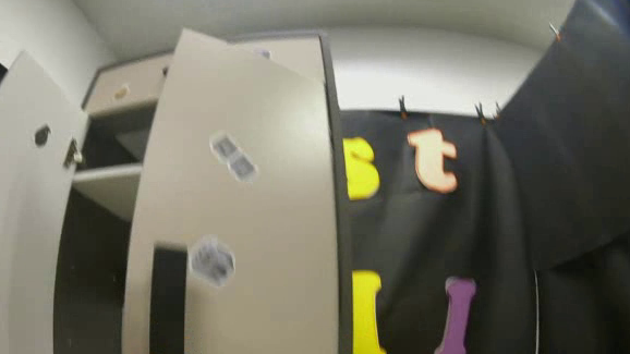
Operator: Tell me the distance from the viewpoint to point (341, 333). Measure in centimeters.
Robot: Approximately 31.4cm
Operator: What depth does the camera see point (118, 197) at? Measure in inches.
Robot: Approximately 24.3in
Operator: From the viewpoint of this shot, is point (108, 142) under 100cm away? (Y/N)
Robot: Y
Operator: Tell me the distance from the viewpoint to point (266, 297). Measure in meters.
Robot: Approximately 0.316m
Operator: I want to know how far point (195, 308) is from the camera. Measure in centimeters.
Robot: Approximately 28.8cm
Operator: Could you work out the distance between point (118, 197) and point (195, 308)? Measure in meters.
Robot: Approximately 0.459m
